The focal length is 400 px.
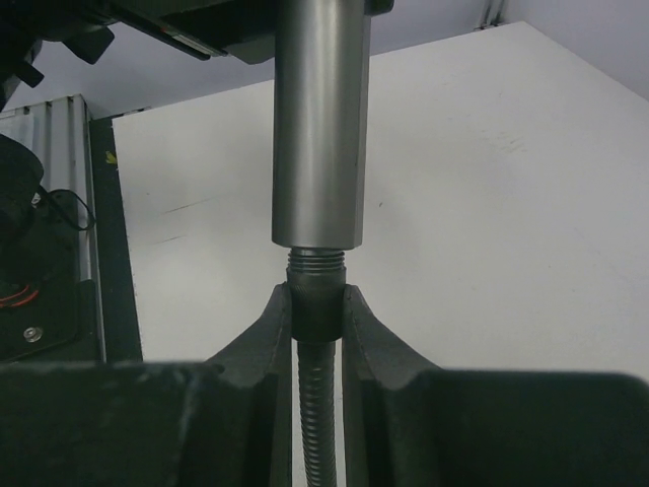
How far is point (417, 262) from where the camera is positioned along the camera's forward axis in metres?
0.40

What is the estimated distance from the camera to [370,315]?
112 millimetres

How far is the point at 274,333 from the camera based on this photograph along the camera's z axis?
0.10m

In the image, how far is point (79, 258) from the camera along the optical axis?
0.40m

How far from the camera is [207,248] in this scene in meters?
0.41

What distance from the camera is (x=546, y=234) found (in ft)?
1.35

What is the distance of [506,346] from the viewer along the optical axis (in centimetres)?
34.0

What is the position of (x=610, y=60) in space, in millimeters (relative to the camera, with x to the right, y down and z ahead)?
(446, -294, 612)

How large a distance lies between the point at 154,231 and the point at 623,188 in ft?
1.75

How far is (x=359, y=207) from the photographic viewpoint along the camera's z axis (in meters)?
0.14

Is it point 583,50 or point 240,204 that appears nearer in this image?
point 240,204

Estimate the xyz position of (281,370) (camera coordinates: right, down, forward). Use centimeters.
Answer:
(-0.8, 2.3, 7.4)

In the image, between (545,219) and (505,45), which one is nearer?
(545,219)

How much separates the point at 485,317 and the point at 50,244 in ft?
1.34

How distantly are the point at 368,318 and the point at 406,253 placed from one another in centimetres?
30.1

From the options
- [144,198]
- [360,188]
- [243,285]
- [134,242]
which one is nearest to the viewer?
[360,188]

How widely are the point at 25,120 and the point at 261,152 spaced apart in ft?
1.14

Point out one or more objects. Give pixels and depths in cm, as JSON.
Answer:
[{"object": "handle", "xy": [319, 132], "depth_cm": 12.4}, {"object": "hose end fitting", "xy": [315, 304], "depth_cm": 13.1}]
